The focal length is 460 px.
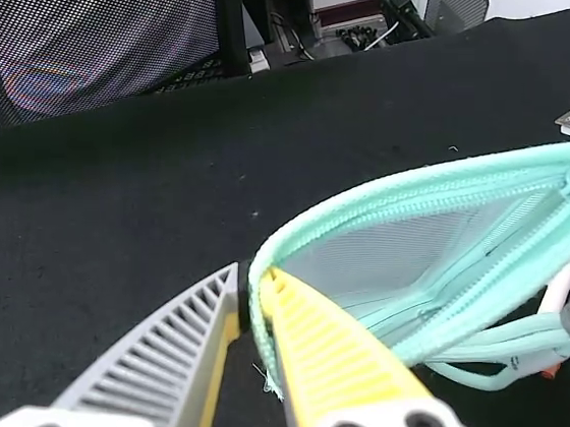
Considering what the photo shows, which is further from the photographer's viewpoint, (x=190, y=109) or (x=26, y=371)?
(x=190, y=109)

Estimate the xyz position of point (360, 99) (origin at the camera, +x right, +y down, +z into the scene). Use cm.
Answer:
(7.6, -11.4, 46.5)

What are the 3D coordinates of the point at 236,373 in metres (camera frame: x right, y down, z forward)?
(-0.035, 0.115, 0.327)

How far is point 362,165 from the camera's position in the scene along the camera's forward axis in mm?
417

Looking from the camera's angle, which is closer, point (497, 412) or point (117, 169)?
point (497, 412)

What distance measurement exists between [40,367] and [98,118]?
0.911ft

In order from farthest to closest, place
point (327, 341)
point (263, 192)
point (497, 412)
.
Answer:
point (263, 192) > point (497, 412) > point (327, 341)

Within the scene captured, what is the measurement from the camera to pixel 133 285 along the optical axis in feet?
1.25

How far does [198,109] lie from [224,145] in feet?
0.22

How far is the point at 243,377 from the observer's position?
324 mm

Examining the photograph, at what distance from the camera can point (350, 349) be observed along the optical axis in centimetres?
10.3

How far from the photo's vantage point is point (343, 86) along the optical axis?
0.48 m

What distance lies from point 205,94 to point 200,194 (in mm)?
141

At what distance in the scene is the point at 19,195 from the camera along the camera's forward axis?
1.553 feet

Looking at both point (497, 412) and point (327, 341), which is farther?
point (497, 412)

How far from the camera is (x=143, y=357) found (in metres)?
0.10

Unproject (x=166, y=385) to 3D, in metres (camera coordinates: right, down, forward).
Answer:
(-0.024, 0.035, 0.091)

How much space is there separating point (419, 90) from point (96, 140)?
1.117 ft

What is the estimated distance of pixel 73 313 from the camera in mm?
376

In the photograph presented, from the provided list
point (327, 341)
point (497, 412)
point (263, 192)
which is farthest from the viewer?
point (263, 192)

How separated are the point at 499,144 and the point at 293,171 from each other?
0.18 meters

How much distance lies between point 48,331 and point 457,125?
398 mm

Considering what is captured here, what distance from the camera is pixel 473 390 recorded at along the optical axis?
305 millimetres
